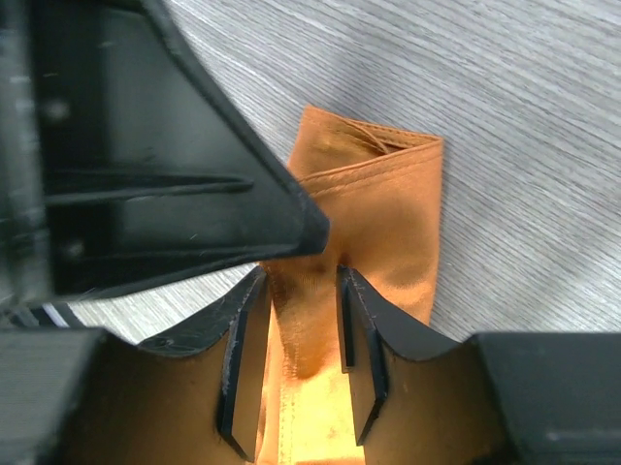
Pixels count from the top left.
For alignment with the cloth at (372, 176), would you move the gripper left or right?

right

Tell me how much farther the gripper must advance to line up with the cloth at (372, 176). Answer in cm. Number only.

3.0

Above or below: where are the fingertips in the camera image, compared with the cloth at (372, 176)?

below

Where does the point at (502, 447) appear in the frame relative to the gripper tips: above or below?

below

